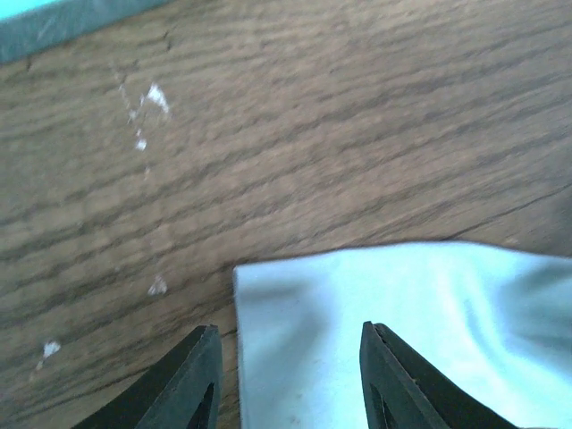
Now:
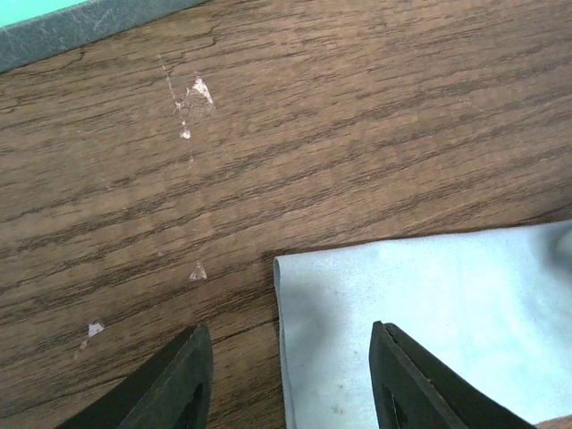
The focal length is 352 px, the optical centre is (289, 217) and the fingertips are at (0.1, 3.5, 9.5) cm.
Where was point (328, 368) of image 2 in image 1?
[287, 379]
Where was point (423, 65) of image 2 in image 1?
[386, 64]
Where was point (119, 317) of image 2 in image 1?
[76, 335]
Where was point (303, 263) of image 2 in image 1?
[263, 272]
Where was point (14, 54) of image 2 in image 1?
out of view
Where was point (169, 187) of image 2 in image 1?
[125, 199]
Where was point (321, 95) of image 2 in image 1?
[281, 98]
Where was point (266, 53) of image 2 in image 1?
[224, 57]
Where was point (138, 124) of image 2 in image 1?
[91, 136]
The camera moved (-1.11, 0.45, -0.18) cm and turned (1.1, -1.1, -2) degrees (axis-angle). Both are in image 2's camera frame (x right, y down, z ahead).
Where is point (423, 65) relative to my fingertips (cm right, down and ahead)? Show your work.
Match in image 1: (386, 64)
Lens distortion: small
Corrected for the turn = (386, 64) rotated by (-1.1, 1.1, 2) degrees = (398, 75)
Disparity in x = 398 - 423 = -25 px
Pixels from centre = 398 - 289 = 109 px
Depth = (focal length * move right - pixels from centre * move ahead) / disparity = (352 * (-1.11) - 109 * (-0.18)) / (-25) = (-390.72 - (-19.62)) / (-25) = -371.1 / (-25) = 14.8 cm
Right of the camera = (x - centre x) * depth / focal length = (423 - 289) * 14.8 / 352 = 5.6 cm
Down from the camera = (y - centre y) * depth / focal length = (65 - 217) * 14.8 / 352 = -6.4 cm
From the fingertips = (right, down, depth) - fingertips = (5.6, -6.4, 14.8) - (0.1, 3.5, 9.5) = (5.5, -9.9, 5.3) cm
Would the fingertips close on that exact spot? no
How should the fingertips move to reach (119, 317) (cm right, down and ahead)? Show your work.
Match in image 1: (76, 335)
Lens distortion: small
Corrected for the turn = (76, 335) rotated by (-1.1, 1.1, 2) degrees = (80, 334)
Disparity in x = 80 - 119 = -39 px
Pixels from centre = 80 - 289 = -209 px
Depth = (focal length * move right - pixels from centre * move ahead) / disparity = (352 * (-1.11) - (-209) * (-0.18)) / (-39) = (-390.72 - 37.62) / (-39) = -428.34 / (-39) = 11.0 cm
Right of the camera = (x - centre x) * depth / focal length = (119 - 289) * 11.0 / 352 = -5.3 cm
Down from the camera = (y - centre y) * depth / focal length = (317 - 217) * 11.0 / 352 = 3.1 cm
From the fingertips = (right, down, depth) - fingertips = (-5.3, 3.1, 11.0) - (0.1, 3.5, 9.5) = (-5.4, -0.4, 1.5) cm
Would the fingertips close on that exact spot? no
